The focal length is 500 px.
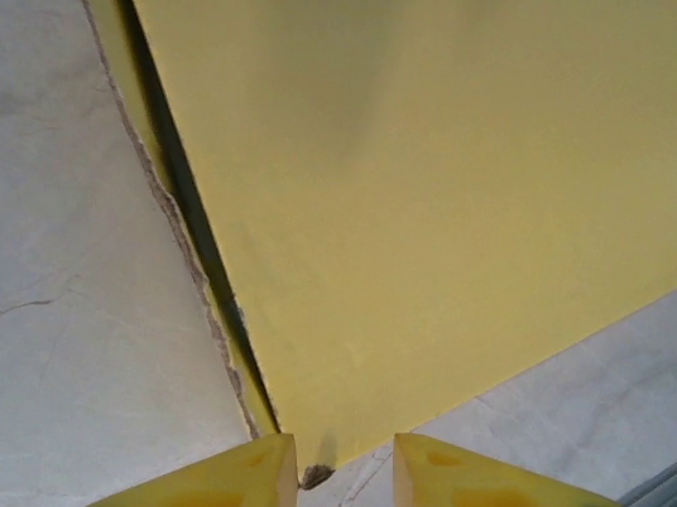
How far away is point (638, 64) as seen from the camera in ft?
0.489

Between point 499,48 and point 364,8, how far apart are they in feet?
0.128

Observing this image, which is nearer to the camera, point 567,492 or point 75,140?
point 567,492

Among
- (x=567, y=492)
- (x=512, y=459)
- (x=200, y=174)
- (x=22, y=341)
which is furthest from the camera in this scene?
(x=512, y=459)

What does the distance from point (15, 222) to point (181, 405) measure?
6.3 centimetres

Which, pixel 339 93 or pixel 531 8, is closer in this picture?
pixel 339 93

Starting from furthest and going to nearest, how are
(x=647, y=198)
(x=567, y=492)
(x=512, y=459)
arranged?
(x=512, y=459), (x=647, y=198), (x=567, y=492)

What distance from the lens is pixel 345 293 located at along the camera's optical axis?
11.5 centimetres

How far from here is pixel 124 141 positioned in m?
0.130

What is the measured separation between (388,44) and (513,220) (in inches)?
2.19

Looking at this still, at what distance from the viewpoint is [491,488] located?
0.069 meters

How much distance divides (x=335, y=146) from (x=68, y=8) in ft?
0.250

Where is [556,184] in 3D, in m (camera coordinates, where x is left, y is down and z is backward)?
(-0.061, -0.019, -0.139)

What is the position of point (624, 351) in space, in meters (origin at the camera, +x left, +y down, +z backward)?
(-0.120, 0.041, -0.205)

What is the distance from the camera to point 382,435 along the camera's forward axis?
0.394 feet

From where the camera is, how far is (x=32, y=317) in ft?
0.402

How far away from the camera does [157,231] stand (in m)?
0.133

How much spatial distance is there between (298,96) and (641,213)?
113 millimetres

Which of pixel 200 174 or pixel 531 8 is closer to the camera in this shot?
pixel 200 174

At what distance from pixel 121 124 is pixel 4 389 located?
7.3 cm

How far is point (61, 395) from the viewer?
12.5cm

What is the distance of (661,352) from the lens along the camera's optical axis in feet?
0.702

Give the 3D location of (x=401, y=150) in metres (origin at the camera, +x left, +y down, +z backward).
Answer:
(-0.015, -0.024, -0.119)
